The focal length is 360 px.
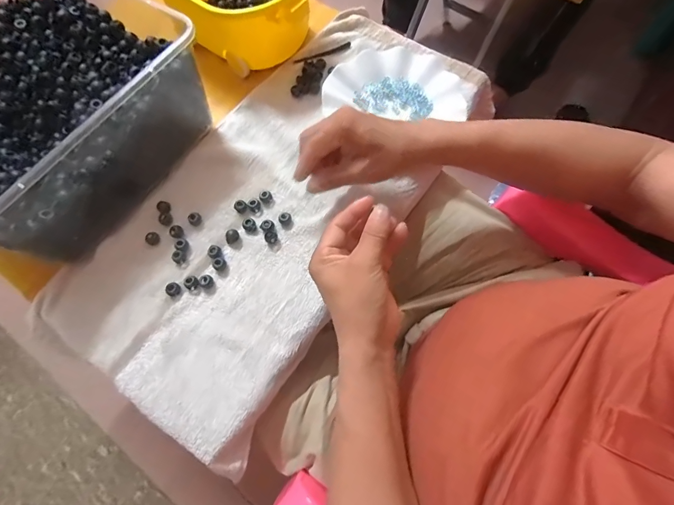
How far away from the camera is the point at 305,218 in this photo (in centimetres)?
44.0

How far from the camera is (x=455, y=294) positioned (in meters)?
0.439

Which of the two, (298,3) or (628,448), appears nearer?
(628,448)

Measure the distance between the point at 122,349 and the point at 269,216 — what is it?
216 millimetres

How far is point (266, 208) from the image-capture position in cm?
44.6

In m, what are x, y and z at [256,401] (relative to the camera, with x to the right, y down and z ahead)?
(-0.083, 0.154, 0.368)

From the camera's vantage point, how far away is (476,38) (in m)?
1.218

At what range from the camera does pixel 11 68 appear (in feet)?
1.412

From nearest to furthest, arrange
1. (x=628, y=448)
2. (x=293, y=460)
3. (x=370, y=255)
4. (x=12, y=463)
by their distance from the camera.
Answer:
(x=628, y=448), (x=370, y=255), (x=293, y=460), (x=12, y=463)

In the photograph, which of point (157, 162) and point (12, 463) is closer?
point (157, 162)

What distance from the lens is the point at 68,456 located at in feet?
2.623

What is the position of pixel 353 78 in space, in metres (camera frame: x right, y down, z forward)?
(0.023, -0.241, 0.497)

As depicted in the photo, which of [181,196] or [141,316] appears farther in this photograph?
[181,196]

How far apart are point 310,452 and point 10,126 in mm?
512

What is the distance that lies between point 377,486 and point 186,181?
39.2 cm

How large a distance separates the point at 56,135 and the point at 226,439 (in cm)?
40.0

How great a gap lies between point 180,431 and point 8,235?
24.8 cm

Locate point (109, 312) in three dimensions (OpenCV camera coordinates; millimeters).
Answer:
(-255, 68, 400)

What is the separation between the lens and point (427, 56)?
0.510 meters

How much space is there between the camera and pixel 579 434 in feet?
0.745

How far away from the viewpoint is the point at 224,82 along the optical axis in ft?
1.789

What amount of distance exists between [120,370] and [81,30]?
404 millimetres

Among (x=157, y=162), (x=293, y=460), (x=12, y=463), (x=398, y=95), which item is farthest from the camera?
(x=12, y=463)
